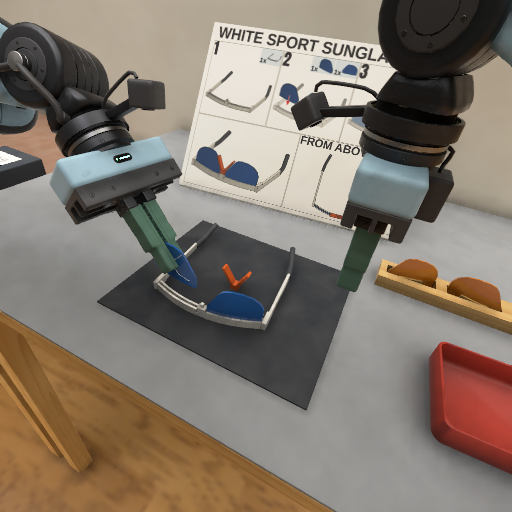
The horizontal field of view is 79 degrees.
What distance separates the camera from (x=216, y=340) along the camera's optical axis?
33.7 centimetres

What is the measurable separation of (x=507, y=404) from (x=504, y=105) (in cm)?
53.7

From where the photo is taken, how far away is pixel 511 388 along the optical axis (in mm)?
326

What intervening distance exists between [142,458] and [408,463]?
3.322 ft

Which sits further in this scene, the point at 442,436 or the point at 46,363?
the point at 46,363

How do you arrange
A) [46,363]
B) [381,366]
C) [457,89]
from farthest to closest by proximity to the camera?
[46,363] → [381,366] → [457,89]

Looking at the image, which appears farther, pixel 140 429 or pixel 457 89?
pixel 140 429

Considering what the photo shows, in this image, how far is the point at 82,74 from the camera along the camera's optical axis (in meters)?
0.292

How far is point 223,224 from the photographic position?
52.6 centimetres

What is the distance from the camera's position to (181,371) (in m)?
0.307

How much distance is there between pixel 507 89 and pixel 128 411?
1364 millimetres

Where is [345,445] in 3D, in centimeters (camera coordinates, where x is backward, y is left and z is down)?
(-26.9, -7.7, 16.3)

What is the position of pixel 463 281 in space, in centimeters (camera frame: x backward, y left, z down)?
(-41.0, -27.3, 3.4)

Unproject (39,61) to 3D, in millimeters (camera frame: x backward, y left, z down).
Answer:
(-268, 186, -167)

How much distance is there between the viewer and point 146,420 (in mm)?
1098

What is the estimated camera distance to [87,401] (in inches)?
44.42

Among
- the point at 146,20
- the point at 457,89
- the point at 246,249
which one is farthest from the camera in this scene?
the point at 146,20

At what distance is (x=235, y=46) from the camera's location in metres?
0.568

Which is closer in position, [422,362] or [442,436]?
[442,436]

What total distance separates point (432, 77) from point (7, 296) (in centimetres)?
45.4

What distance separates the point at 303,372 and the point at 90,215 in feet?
0.864

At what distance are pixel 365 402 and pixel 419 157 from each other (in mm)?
227

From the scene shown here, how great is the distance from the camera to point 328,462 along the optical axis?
0.257 m
